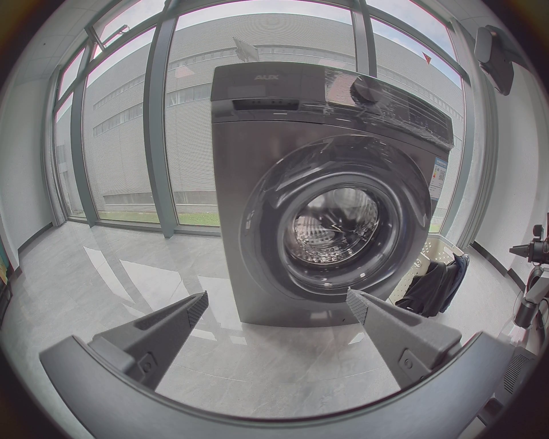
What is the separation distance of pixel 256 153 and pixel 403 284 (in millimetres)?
847

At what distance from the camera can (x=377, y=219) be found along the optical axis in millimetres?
332

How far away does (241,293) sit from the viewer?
0.451 m

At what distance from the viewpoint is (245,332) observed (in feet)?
1.728

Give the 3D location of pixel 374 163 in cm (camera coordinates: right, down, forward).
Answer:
(20.7, -11.5, 26.0)

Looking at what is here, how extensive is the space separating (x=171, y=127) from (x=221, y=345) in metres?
1.386

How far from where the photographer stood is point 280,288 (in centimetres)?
41.4

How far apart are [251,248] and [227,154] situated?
204mm

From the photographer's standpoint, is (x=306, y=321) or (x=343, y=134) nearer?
(x=343, y=134)

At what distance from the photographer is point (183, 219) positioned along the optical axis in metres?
1.213

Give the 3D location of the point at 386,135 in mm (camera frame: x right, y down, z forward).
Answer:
(224, -167, 226)

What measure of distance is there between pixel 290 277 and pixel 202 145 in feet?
3.430

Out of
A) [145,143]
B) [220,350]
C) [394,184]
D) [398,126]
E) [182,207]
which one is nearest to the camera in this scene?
[398,126]

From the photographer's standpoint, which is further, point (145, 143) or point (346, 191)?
point (145, 143)

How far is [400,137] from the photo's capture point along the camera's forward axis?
0.223 meters

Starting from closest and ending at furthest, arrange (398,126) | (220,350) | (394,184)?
1. (398,126)
2. (394,184)
3. (220,350)

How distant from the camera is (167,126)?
871mm

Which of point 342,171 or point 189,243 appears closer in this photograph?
point 342,171

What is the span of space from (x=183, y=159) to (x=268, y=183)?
3.482 feet

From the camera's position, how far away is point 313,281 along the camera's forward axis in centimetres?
41.3

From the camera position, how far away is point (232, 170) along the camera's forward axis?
0.285 meters

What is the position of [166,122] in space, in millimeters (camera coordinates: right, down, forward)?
(-818, -742, 856)

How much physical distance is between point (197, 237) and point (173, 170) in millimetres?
581
